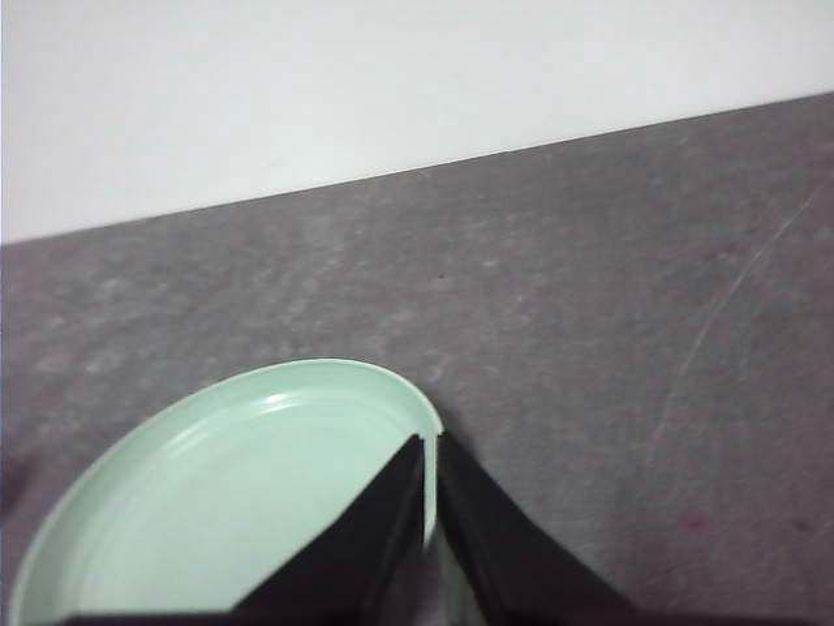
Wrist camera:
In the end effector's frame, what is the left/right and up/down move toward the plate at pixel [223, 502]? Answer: 10.6 cm to the left and 13.1 cm down in the gripper frame.
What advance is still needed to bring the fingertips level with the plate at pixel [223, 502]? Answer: Something like 14.5 cm.
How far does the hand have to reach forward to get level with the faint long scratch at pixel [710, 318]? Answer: Something like 21.8 cm.
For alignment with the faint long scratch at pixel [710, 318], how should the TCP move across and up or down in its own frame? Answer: The alignment correction needed for the faint long scratch at pixel [710, 318] in the gripper frame is 16.6 cm to the right and 5.8 cm down.
